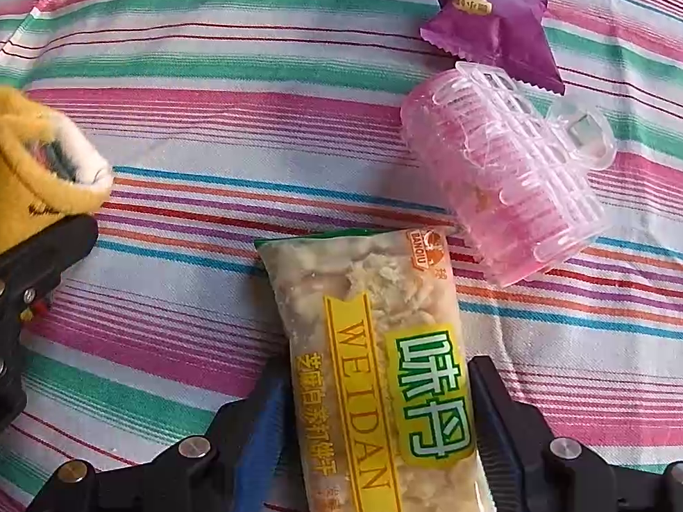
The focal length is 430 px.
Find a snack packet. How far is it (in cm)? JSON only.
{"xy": [396, 489], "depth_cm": 9.4}
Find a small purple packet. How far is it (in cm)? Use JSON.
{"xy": [489, 22], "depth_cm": 13.3}
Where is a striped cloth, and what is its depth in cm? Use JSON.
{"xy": [231, 41], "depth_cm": 16.3}
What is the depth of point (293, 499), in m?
0.110
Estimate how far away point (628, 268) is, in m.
0.133
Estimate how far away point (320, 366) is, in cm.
10.5
